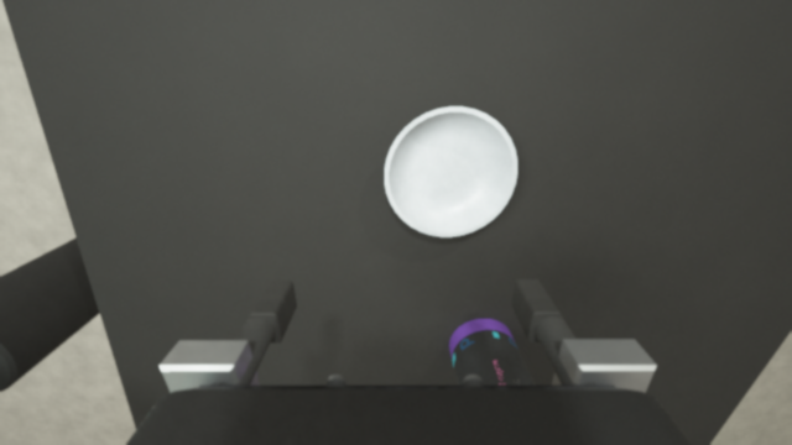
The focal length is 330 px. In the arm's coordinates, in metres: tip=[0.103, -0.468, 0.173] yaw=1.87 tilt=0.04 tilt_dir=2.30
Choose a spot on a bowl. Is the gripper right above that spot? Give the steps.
Bowl: at (451, 171)
Going straight down, the gripper lands at: (396, 197)
Gap right in the picture: about 0.042 m
Gap up in the picture: about 0.014 m
Picture right, in the arm's axes = (cos(yaw), sin(yaw)) = (cos(1.87), sin(1.87)) = (-0.295, 0.956)
Picture up, in the arm's axes = (-sin(yaw), cos(yaw)) = (-0.956, -0.295)
Move = gap right * picture right + gap up * picture up = 0.042 * (-0.295, 0.956) + 0.014 * (-0.956, -0.295) = (-0.026, 0.036) m
New position = tip + move = (0.103, -0.468) + (-0.026, 0.036) = (0.077, -0.432) m
Length of the move = sqrt((-0.026)^2 + 0.036^2) = 0.044 m
Lined up (within 0.02 m)? 0.044 >= 0.02, so no
